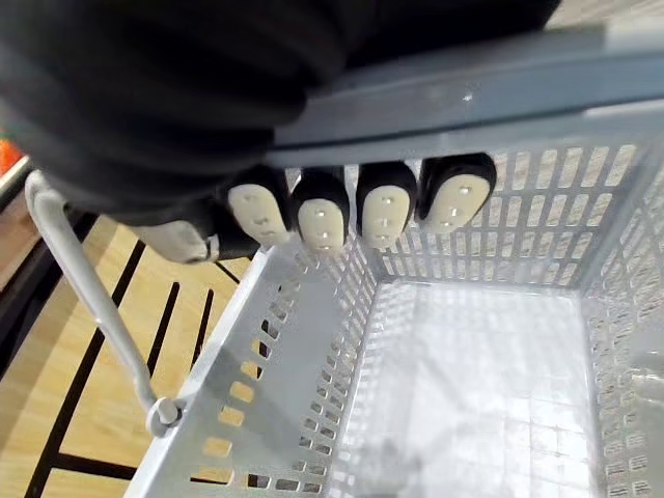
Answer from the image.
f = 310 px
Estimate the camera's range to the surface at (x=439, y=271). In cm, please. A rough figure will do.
34 centimeters
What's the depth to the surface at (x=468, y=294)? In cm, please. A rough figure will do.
33 centimeters
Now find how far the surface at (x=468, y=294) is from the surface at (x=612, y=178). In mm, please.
160 millimeters
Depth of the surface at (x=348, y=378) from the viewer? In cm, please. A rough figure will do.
31 centimeters
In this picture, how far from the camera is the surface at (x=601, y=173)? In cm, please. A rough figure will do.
21 centimeters
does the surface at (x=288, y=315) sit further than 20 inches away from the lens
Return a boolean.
false
